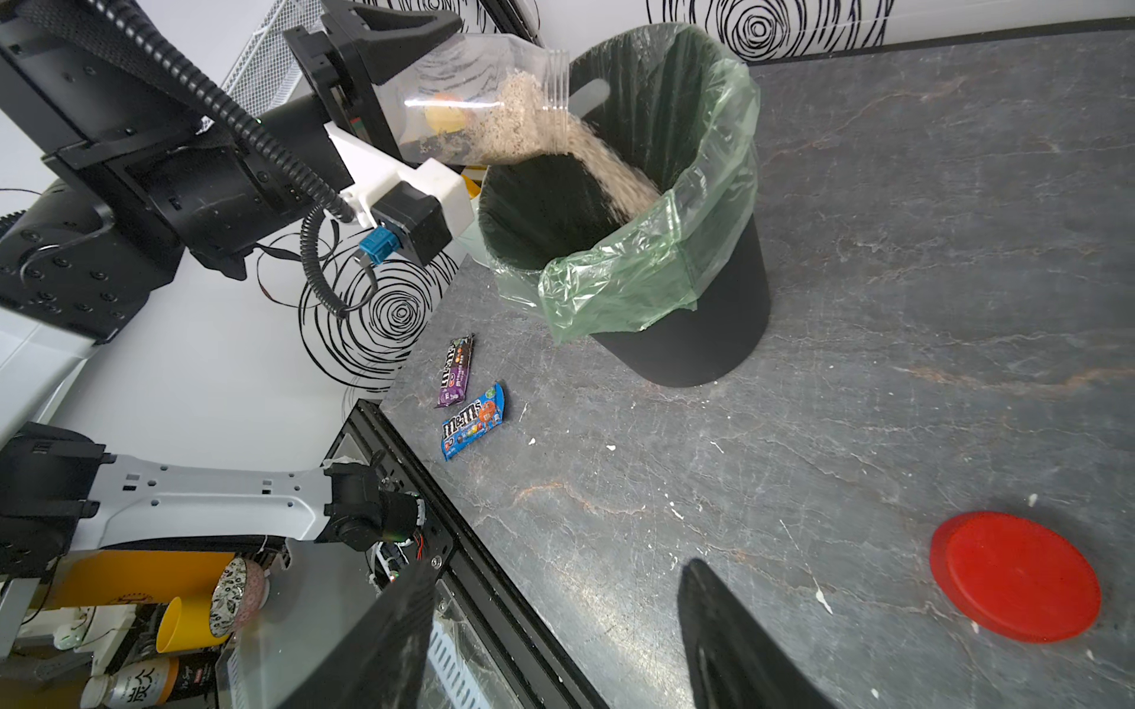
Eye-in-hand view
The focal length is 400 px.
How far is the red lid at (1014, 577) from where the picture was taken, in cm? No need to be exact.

I'd estimate 24 centimeters.

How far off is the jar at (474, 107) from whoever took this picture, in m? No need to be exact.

It's 0.26 meters away.

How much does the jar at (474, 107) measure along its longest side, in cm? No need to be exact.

I make the jar at (474, 107) about 12 centimeters.

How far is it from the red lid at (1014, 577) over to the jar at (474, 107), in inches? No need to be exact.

Around 17 inches.

